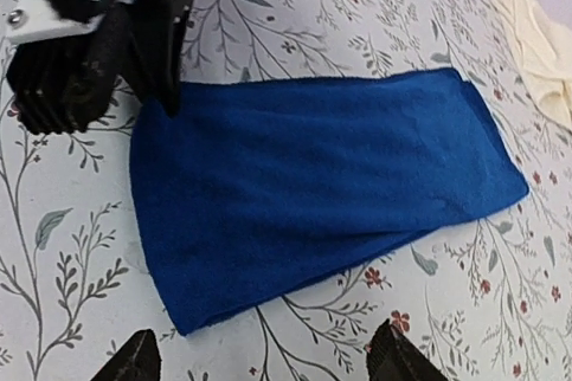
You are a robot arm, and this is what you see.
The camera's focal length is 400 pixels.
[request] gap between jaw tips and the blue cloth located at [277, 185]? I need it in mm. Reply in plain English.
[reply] Estimated at 155 mm.
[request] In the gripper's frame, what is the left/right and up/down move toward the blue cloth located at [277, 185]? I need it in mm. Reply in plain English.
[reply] Go 10 mm right and 41 mm down.
